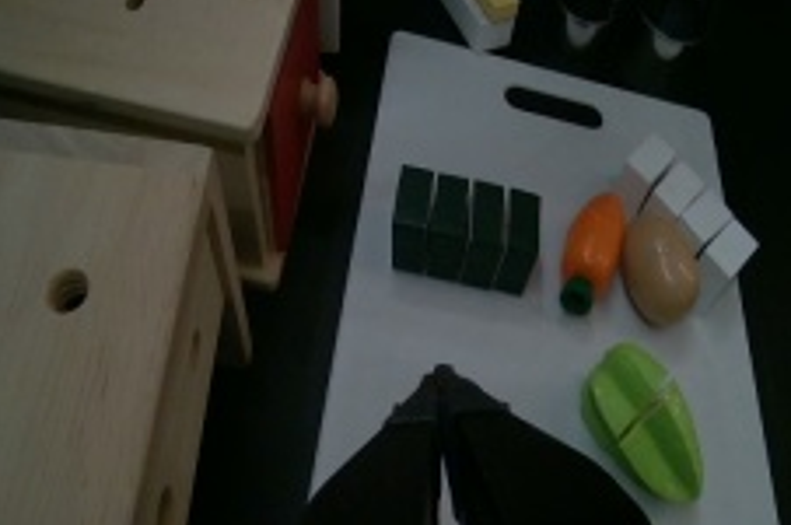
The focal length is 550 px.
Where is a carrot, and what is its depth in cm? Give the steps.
Position in the image: (593, 246)
Edges: (564, 249), (619, 258)
Apparent size = √((619 - 564)² + (258 - 249)²) = 56 px
Physical size ≈ 3.3 cm
Depth = focal length × physical size / apparent size = 550 × 3.3 / 56 = 32.4 cm
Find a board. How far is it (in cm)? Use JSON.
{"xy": [505, 316], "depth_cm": 33.7}
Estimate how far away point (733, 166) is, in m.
0.421
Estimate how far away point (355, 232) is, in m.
0.348
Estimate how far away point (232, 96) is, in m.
0.247
